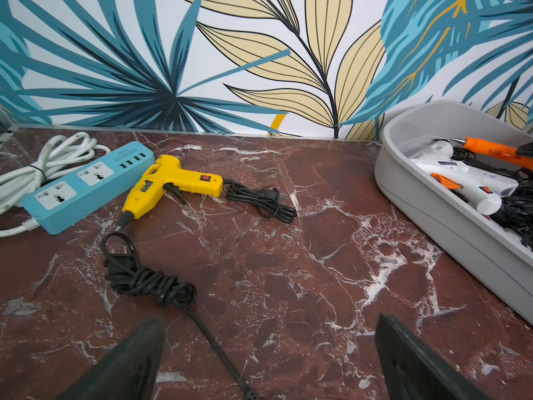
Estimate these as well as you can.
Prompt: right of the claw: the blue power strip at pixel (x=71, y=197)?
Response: Nope

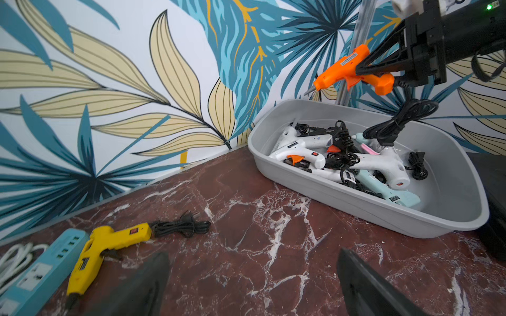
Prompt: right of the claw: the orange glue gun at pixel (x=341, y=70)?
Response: Yep

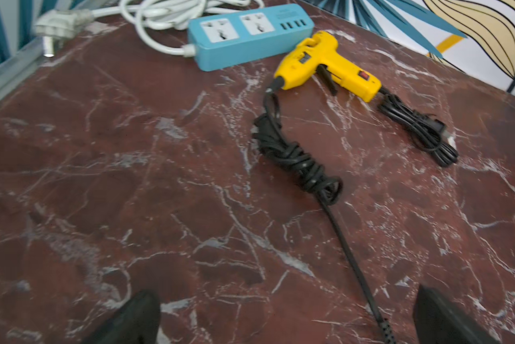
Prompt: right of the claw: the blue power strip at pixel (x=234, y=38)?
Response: Nope

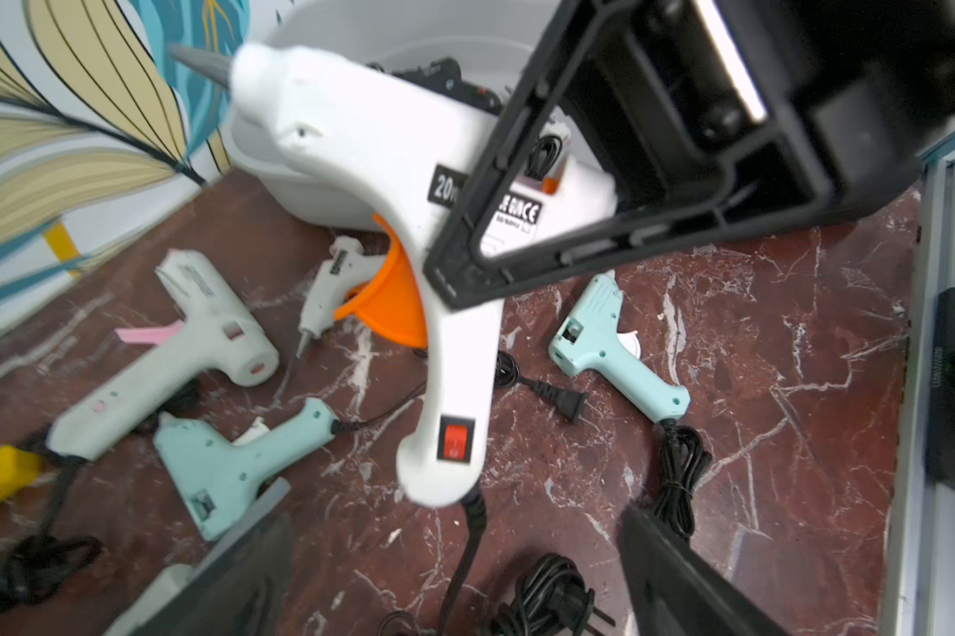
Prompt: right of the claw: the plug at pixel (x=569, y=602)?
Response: Yep

